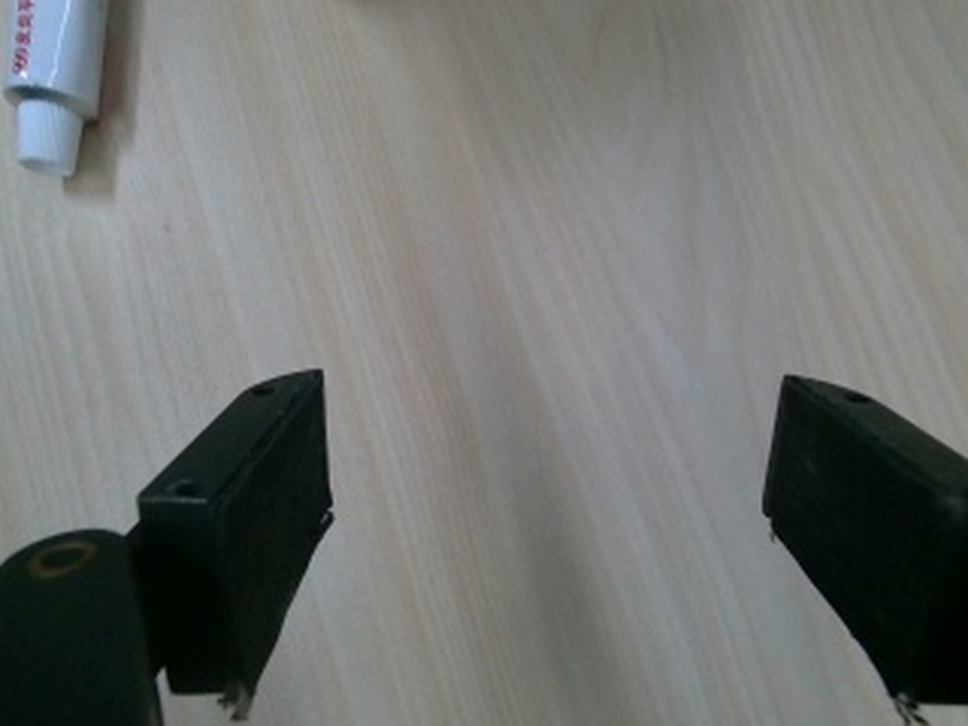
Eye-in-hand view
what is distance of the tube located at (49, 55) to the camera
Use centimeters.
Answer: 17.5 centimeters
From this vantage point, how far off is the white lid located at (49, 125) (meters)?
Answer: 0.177 meters
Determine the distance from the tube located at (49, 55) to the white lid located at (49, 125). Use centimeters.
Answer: 1.8 centimeters
